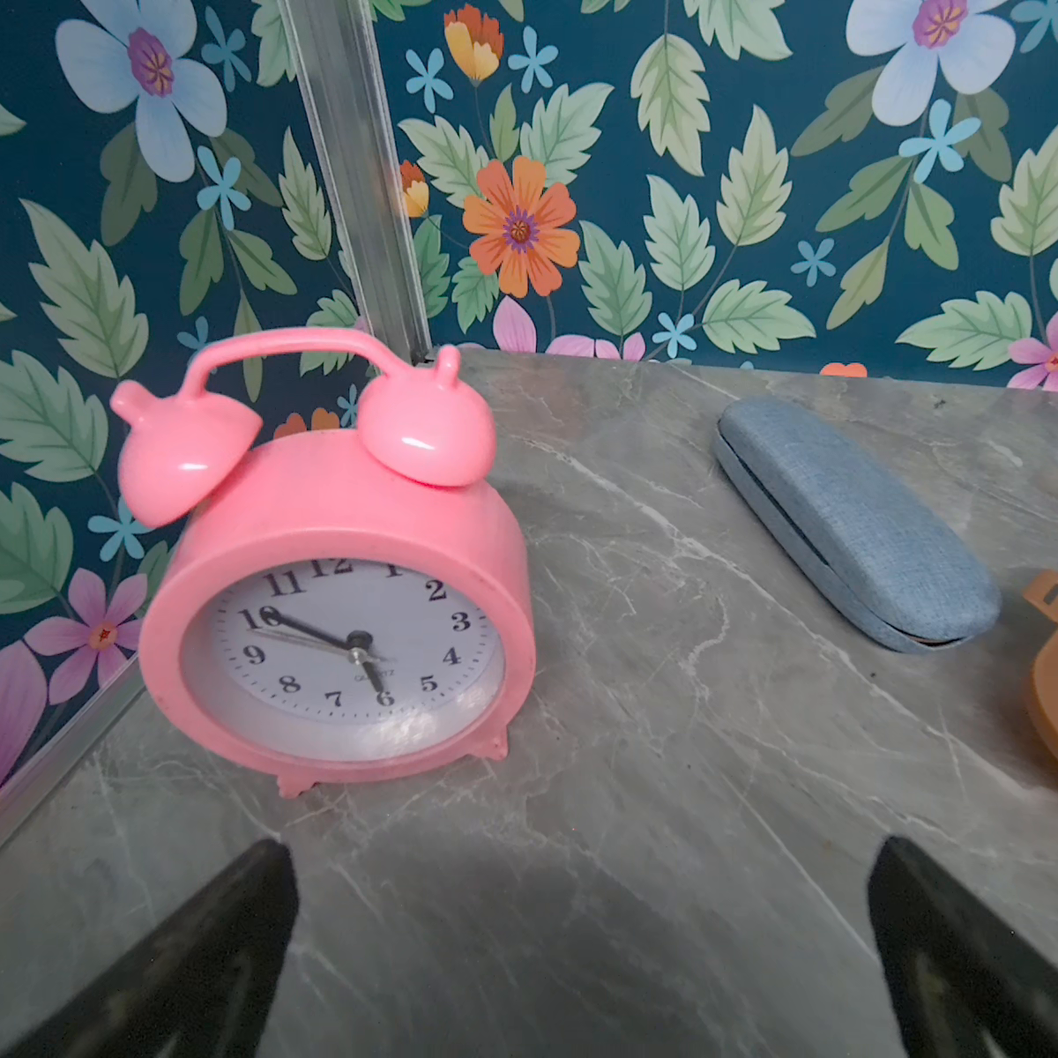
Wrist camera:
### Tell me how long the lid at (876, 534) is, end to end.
Somewhere around 0.157 metres.

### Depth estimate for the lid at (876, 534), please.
Approximately 0.245 metres.

